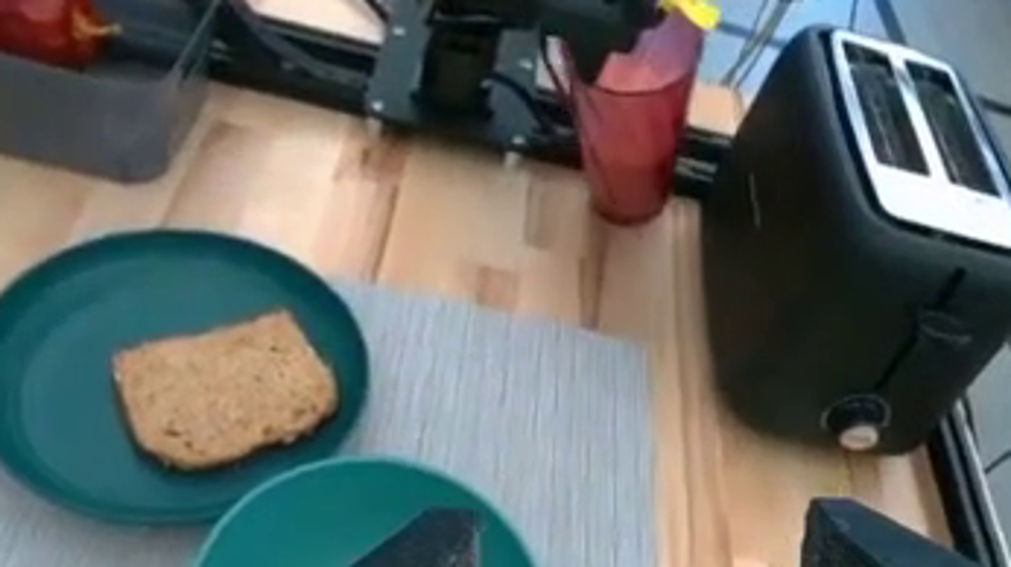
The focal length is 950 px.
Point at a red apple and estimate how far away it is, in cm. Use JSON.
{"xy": [21, 7], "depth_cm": 59.1}
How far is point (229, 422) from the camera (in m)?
0.496
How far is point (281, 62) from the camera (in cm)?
69.2
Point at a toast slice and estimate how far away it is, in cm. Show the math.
Position in the image: (229, 390)
Endpoints: (127, 418), (328, 368)
Size in the image = √((328 - 127)² + (418 - 368)²) = 207 px
Physical size ≈ 10.7 cm
Distance = focal length · physical size / size in the image = 950 · 10.7 / 207 = 49.1 cm
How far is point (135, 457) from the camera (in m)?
0.479
